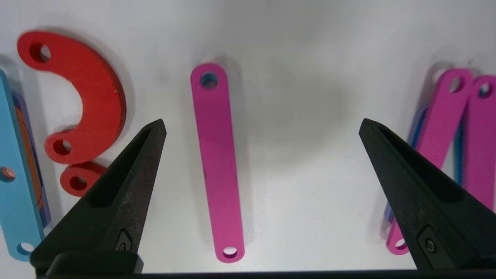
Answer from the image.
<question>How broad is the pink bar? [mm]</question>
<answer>20 millimeters.</answer>
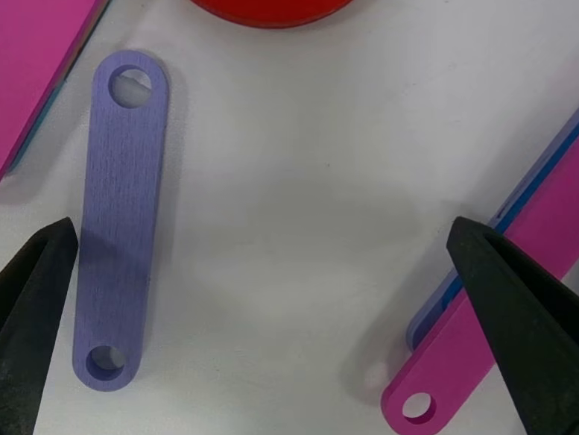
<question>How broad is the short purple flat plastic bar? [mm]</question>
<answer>19 millimeters.</answer>
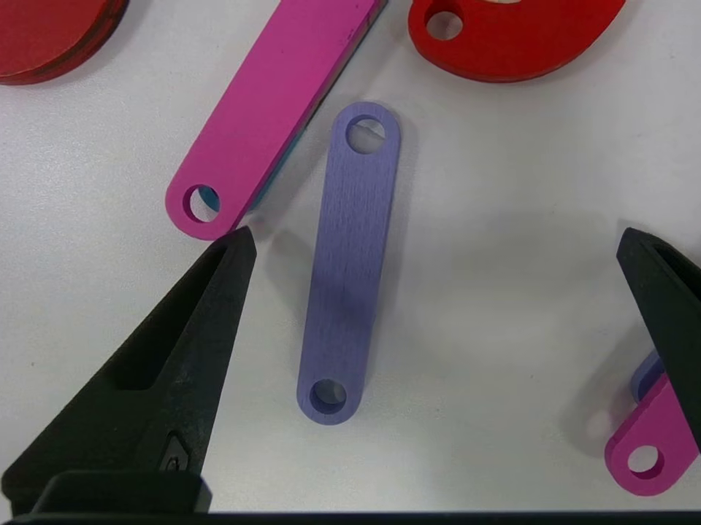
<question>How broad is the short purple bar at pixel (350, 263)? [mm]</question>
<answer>19 millimeters.</answer>
